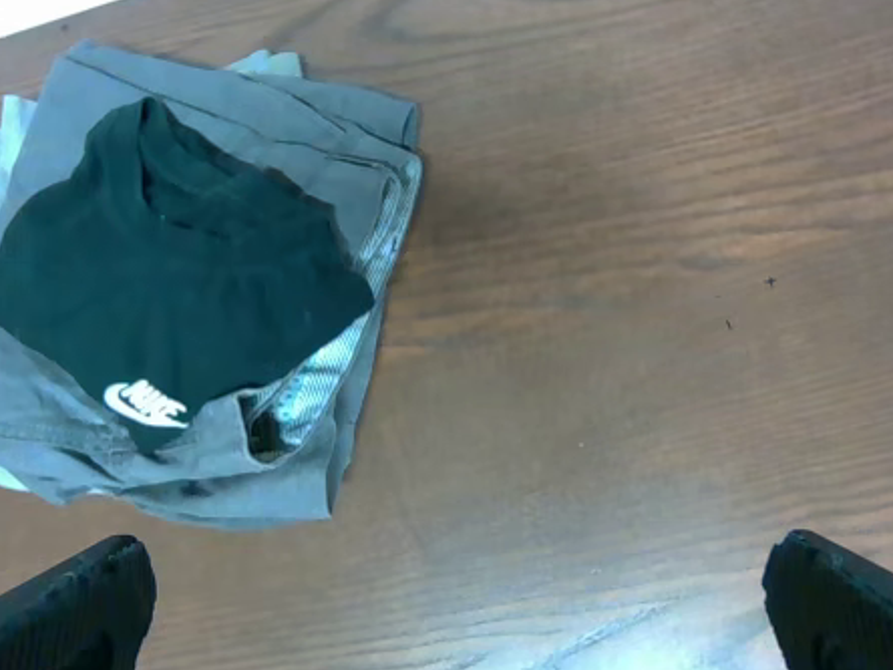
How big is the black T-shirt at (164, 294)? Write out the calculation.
Actual size ≈ 15.0 cm
Edges: (85, 389), (267, 171)
Size in the image = √((267 - 85)² + (389 - 171)²) = 284 px
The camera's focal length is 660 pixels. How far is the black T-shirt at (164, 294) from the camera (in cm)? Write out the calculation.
Distance from the camera = focal length × actual size / size in the image = 660 × 15.0 / 284 = 34.9 cm
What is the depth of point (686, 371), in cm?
39.7
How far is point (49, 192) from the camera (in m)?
0.360
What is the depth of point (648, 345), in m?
0.404
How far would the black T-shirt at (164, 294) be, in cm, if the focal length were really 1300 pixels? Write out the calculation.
Distance from the camera = focal length × actual size / size in the image = 1300 × 15.0 / 284 = 68.7 cm
